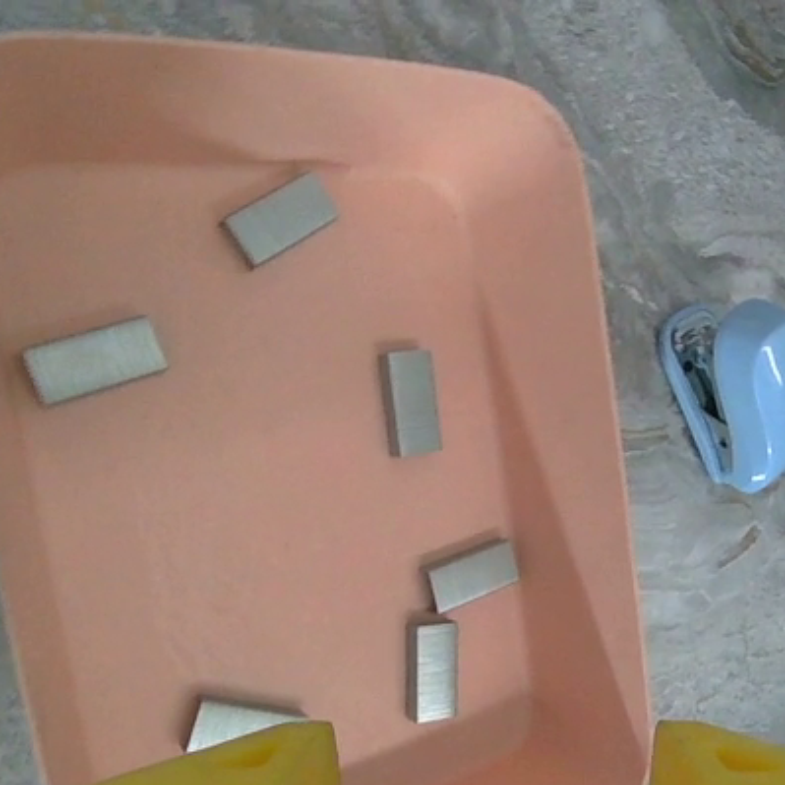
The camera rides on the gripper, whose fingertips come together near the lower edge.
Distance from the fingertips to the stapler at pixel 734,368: 17.2 centimetres.
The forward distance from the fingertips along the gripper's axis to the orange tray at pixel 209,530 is 8.8 centimetres.
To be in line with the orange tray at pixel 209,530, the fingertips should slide 6.7 centimetres to the left.
